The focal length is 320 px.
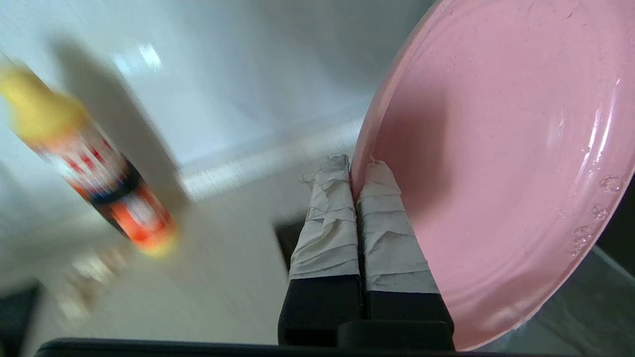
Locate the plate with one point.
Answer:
[505,163]

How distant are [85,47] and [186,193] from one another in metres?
0.21

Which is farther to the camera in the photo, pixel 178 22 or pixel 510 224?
pixel 178 22

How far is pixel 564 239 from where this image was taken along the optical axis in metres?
0.20

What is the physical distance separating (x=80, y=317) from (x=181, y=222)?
148 mm

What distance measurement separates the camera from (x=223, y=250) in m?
0.40

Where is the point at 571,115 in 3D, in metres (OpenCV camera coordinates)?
(0.145, -0.039, 0.185)

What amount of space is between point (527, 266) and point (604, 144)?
8.6cm

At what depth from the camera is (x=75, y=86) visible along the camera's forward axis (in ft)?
1.19

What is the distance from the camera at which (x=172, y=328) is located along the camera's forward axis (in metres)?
0.34

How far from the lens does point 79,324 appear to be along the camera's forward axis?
351mm

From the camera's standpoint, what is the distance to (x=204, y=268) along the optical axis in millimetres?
387

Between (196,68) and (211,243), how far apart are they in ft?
0.72

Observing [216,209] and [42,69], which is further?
[216,209]

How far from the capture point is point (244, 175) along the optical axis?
1.557ft

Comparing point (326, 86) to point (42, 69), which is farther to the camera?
point (326, 86)

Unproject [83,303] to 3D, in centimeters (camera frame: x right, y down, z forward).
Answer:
(-27.2, 13.8, 36.7)

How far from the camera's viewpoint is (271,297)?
1.174 feet
